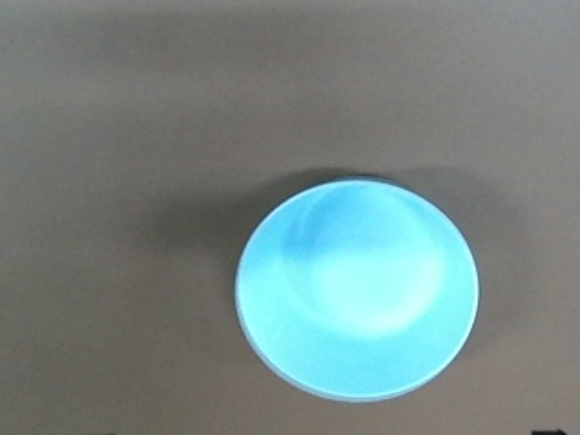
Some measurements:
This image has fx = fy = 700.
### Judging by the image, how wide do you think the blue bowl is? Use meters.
Roughly 0.121 m.

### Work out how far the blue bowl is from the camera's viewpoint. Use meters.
0.381 m from the camera.

